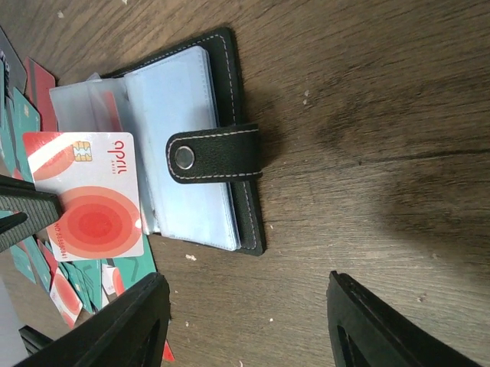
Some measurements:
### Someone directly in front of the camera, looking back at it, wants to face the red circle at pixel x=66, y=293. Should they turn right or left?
right

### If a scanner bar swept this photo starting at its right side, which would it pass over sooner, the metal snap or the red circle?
the metal snap

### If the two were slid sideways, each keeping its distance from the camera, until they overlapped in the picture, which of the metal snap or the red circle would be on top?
the metal snap

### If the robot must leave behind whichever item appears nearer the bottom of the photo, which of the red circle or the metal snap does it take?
the metal snap

